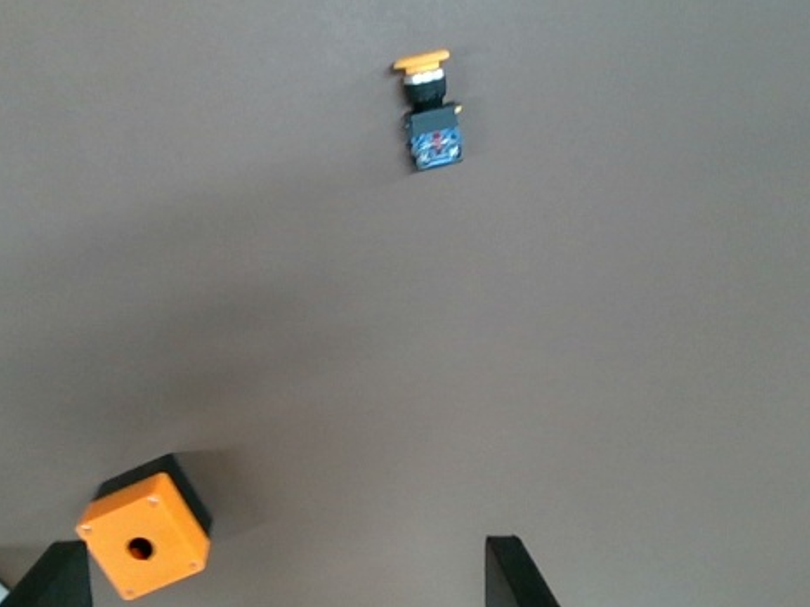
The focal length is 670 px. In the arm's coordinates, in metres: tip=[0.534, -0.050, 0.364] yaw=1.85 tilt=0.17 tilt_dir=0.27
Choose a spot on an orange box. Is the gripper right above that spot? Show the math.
Orange box: pixel (144, 528)
Where the gripper would land: (313, 249)
Gap right in the picture ≈ -0.132 m
Gap up in the picture ≈ -0.205 m
Picture right, in the arm's axes = (cos(yaw), sin(yaw)) = (cos(1.85), sin(1.85)) = (-0.276, 0.961)
Picture up, in the arm's axes = (-sin(yaw), cos(yaw)) = (-0.961, -0.276)
Move = gap right · picture right + gap up · picture up = -0.132 · (-0.276, 0.961) + (-0.205) · (-0.961, -0.276) = (0.233, -0.070) m
New position = tip + move = (0.534, -0.050) + (0.233, -0.070) = (0.767, -0.120) m
Distance to move = √(0.233² + (-0.070)²) = 0.243 m
Lined up (within 0.02 m)? 0.243 ≥ 0.02, so no
